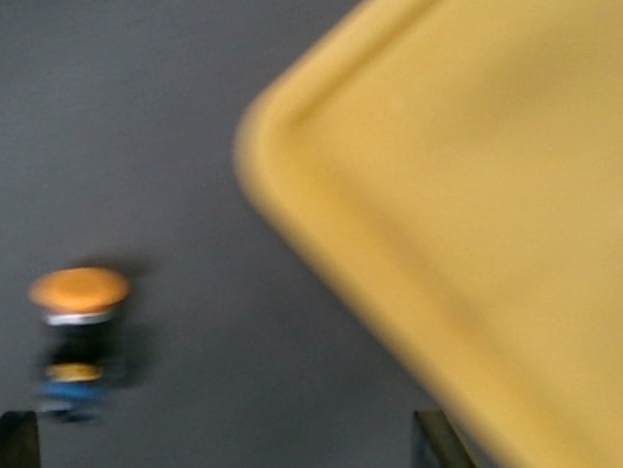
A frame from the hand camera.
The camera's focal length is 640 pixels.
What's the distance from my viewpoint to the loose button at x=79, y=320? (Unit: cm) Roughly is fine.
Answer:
It's roughly 32cm from the lens.
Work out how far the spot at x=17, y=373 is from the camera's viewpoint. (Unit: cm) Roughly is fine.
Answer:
About 36cm from the camera.
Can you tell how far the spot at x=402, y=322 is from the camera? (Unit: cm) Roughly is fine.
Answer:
Around 31cm.
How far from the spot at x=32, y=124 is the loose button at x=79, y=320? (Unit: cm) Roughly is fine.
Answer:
10cm or so.
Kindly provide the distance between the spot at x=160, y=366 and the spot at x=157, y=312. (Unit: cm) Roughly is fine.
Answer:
~3cm
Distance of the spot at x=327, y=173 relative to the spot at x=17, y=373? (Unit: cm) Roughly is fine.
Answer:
I'd say 22cm.
